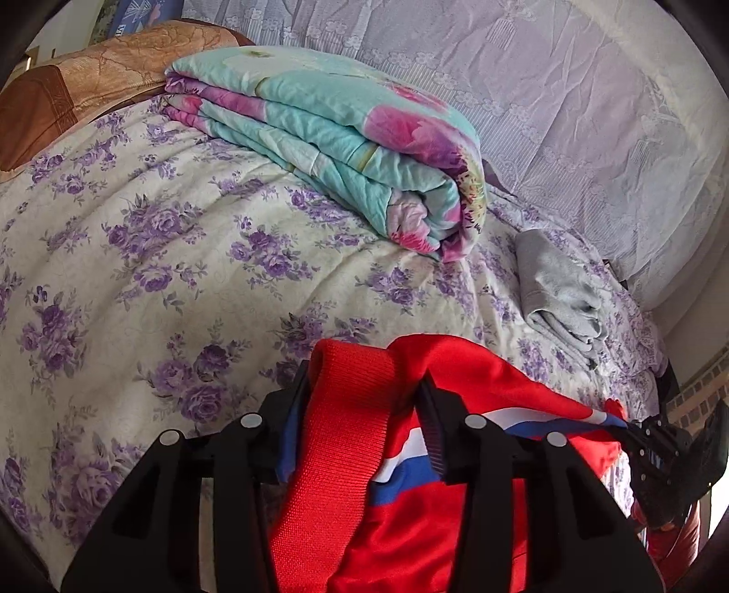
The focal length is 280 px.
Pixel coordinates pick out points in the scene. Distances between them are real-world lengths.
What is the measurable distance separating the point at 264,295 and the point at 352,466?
11.7 centimetres

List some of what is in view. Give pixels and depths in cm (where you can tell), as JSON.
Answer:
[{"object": "red pants", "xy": [479, 379]}, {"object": "brown pillow", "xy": [91, 77]}, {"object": "purple floral sheet", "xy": [159, 255], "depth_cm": 13.2}]

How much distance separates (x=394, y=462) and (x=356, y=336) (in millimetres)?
95

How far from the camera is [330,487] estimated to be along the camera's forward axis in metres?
0.081

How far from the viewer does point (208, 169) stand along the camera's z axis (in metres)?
0.201

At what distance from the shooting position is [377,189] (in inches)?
9.94

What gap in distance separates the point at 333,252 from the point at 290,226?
0.042 metres

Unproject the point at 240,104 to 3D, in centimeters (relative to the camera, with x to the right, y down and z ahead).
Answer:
(-13.2, -21.2, 22.9)

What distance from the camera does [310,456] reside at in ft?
0.267

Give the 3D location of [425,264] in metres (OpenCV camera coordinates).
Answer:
(0.061, -0.034, 0.268)

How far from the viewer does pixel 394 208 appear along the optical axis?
25.3 centimetres

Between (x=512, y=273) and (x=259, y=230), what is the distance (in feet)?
1.293

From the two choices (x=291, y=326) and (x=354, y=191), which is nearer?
(x=291, y=326)

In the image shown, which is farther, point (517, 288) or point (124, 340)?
point (517, 288)

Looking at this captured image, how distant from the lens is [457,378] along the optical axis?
0.401ft

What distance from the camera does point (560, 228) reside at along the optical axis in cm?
52.1

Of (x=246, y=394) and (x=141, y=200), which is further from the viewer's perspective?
(x=141, y=200)

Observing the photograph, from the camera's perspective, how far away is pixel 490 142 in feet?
1.730
